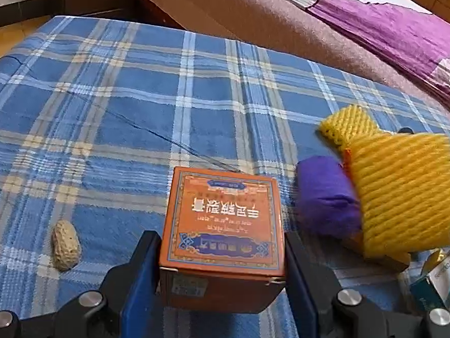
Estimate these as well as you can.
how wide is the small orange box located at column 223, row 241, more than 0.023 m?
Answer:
Yep.
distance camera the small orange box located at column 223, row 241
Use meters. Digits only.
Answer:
0.108
